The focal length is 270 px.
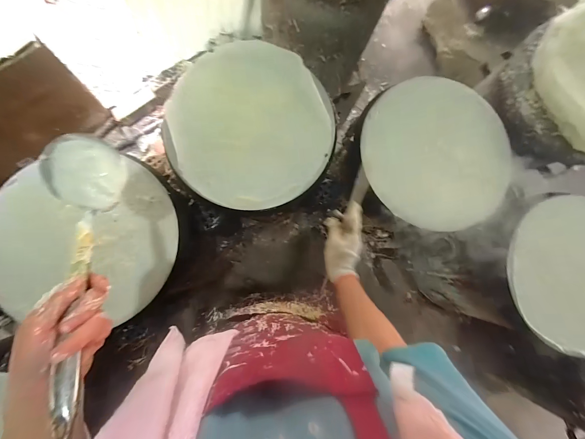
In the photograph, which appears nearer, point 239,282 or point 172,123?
point 172,123

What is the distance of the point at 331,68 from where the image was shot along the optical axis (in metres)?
0.874

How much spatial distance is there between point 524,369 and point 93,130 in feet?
6.883

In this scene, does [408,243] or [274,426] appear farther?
[408,243]

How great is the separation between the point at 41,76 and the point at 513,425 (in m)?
3.251

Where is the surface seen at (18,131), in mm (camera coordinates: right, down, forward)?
(-1245, -399, 1221)

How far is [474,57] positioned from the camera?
139.3 cm

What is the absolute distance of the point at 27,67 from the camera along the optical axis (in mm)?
1170

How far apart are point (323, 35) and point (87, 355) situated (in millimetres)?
854

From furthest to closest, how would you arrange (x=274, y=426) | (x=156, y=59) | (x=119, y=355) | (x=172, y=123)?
(x=156, y=59)
(x=119, y=355)
(x=172, y=123)
(x=274, y=426)

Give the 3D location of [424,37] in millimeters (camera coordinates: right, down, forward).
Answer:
(826, -1138, 1684)

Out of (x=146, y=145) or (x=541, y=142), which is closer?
(x=541, y=142)

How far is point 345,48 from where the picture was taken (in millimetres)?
811

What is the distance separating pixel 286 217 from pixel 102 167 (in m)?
1.070

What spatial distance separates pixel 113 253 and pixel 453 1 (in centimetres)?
203.8

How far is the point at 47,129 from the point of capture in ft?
4.319

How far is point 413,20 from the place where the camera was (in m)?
1.663

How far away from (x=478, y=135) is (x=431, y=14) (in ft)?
4.767

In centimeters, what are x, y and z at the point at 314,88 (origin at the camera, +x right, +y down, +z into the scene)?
(5.2, -30.3, 62.0)

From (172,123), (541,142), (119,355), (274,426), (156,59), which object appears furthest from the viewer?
(156,59)

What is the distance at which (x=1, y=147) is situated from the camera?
3.849 feet

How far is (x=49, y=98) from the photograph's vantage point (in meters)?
1.283

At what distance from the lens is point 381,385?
0.258 meters
